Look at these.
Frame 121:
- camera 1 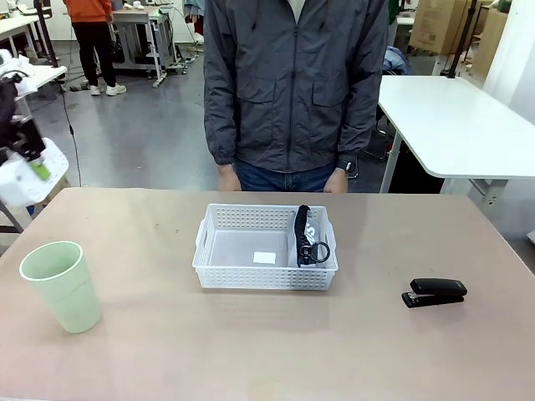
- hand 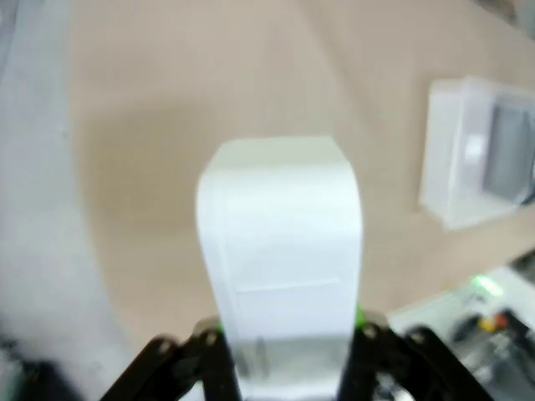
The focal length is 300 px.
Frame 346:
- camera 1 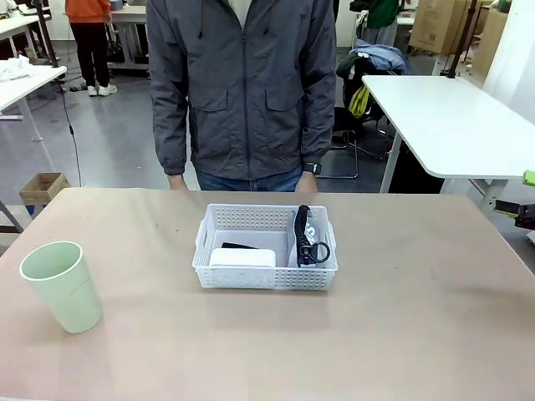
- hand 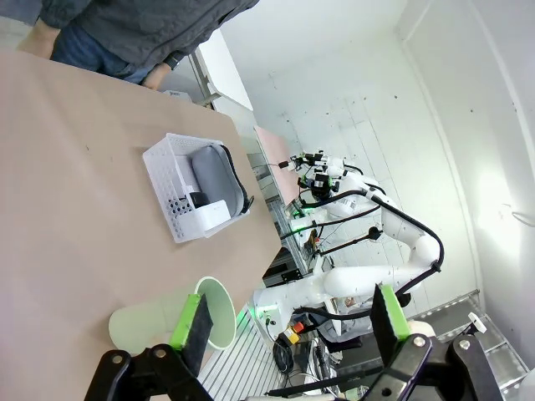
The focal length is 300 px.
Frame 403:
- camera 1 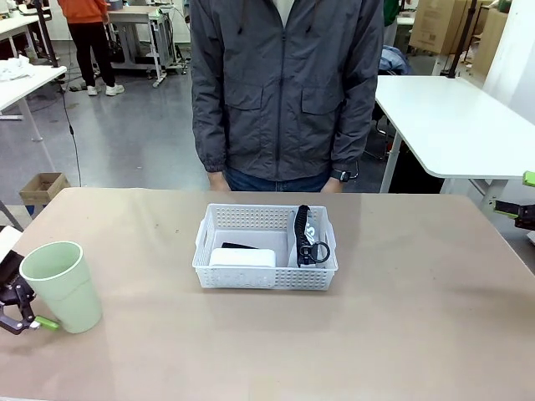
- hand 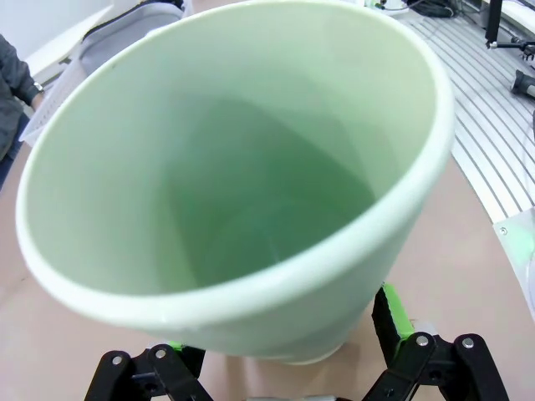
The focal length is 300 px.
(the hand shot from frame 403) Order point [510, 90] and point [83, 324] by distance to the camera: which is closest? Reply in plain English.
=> Point [83, 324] sits closer.
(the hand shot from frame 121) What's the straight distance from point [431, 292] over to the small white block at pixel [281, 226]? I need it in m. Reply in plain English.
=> Somewhere around 0.588 metres.
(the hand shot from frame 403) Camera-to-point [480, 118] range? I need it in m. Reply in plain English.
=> 0.411 metres from the camera.
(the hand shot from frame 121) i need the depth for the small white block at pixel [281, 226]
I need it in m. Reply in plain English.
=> It's about 0.090 metres away.
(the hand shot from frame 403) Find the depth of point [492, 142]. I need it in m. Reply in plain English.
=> 0.380 metres.
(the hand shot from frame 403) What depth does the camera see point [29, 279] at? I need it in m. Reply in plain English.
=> It's roughly 0.241 metres from the lens.
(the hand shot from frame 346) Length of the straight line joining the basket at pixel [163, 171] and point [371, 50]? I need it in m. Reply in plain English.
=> About 3.148 metres, straight-line.
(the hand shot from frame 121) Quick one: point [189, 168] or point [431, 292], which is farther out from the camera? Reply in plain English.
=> Point [431, 292] sits farther back.
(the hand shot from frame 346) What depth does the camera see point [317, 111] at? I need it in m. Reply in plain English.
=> It's about 3.213 metres away.
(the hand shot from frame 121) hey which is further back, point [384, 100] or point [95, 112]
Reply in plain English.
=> Probably point [384, 100].
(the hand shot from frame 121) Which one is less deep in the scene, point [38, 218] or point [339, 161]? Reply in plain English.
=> Should be point [339, 161].
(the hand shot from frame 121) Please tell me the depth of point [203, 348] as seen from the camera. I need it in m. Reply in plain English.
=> About 0.104 metres.
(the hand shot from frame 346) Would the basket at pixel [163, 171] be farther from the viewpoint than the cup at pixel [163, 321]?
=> yes
